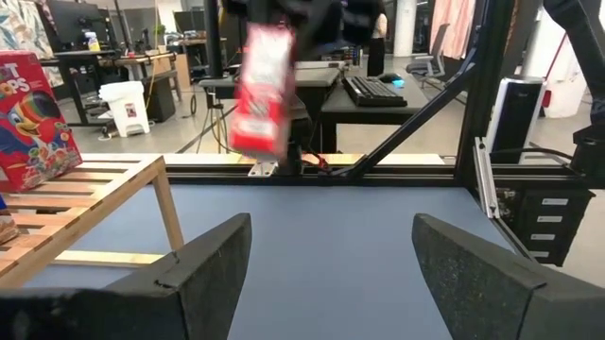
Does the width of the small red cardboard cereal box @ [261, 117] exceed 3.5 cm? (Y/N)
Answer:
Y
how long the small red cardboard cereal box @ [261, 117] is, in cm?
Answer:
About 12.9 cm.
